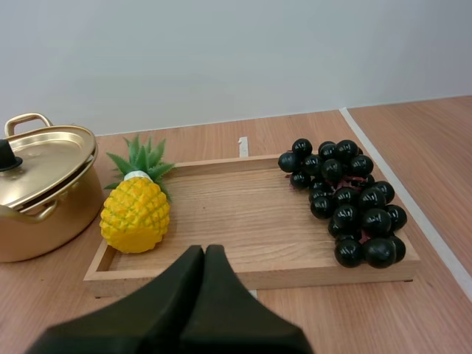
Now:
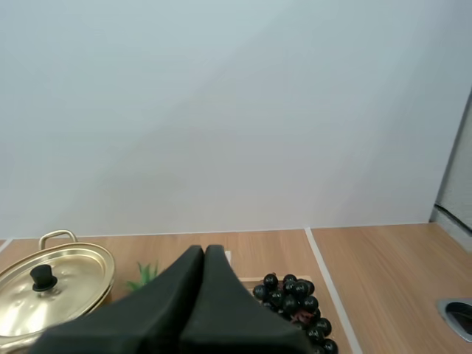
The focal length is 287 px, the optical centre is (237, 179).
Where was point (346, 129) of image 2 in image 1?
out of view
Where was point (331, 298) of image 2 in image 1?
[382, 173]
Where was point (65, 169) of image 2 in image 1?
[28, 43]
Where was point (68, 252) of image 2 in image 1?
[40, 137]
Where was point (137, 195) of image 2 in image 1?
[125, 75]
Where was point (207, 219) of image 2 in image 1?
[216, 104]
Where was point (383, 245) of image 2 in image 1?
[445, 118]
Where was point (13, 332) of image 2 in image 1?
out of view
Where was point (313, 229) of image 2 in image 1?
[350, 109]
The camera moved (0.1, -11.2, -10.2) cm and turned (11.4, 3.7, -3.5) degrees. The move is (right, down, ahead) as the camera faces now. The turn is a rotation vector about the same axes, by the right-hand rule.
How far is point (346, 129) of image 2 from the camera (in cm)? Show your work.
In image 1: out of view, so can't triangulate
Estimated depth ~ 49.9 cm
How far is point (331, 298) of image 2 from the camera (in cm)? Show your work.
In image 1: (382, 173)
Lens distortion: small
With the camera's turn undone = (382, 173) rotated by (-11.4, -3.7, 3.5) degrees = (360, 238)
Shift in y = 238 - 298 = -60 px
Pixels from centre = 238 - 179 = 59 px
Depth = (focal length * move down - pixels from centre * move ahead) / shift = (287 * (-11.2) - 59 * (-10.2)) / (-60) = (-3214.4 - (-601.8)) / (-60) = -2612.6 / (-60) = 43.5 cm
